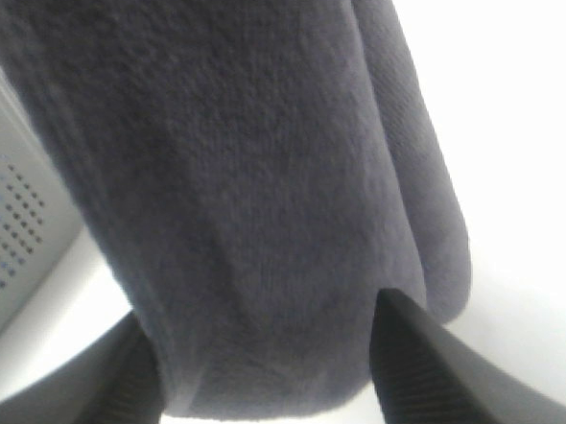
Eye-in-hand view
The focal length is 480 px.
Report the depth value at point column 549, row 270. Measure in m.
0.325 m
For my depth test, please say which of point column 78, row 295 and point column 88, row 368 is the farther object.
Point column 78, row 295
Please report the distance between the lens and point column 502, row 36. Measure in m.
0.490 m
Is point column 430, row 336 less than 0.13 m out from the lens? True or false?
True
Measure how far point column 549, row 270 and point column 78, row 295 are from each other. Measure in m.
0.338 m
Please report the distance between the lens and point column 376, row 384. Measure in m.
0.117 m
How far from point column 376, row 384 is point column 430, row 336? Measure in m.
0.030 m
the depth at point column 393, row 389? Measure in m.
0.105 m
